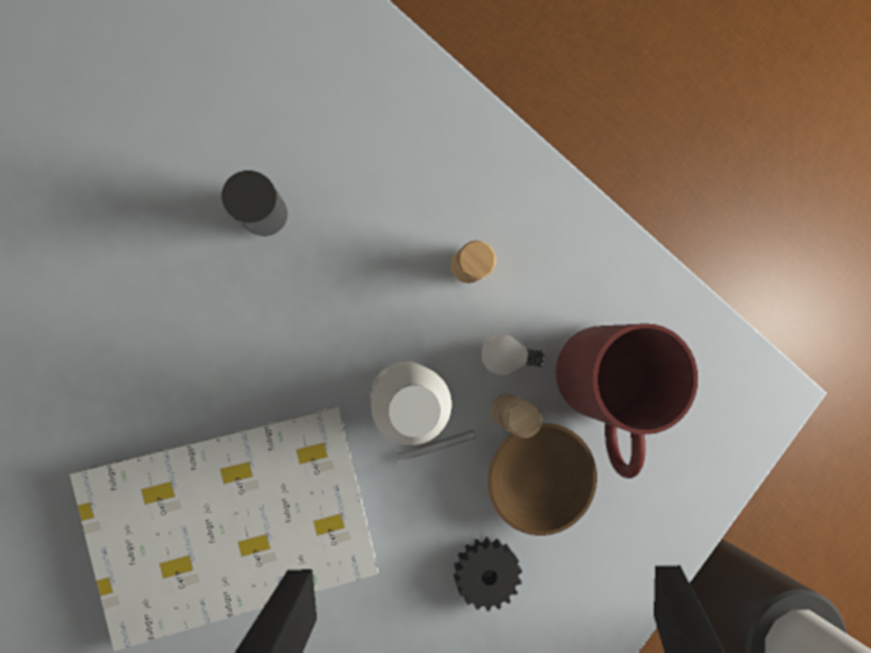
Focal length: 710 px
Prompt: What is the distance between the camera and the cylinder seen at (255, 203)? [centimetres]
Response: It's about 45.6 cm away.

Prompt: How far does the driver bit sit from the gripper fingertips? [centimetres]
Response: Close to 38.7 cm.

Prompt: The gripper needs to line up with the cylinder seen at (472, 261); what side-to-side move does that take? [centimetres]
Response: Estimate: 2.2 cm left.

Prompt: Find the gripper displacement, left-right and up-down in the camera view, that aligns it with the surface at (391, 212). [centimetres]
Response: Move 8.6 cm left and 4.9 cm up.

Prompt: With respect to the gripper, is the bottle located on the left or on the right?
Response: The bottle? left.

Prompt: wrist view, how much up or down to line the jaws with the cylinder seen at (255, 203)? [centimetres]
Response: That's 6.1 cm up, gripper frame.

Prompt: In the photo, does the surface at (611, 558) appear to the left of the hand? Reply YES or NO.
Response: NO

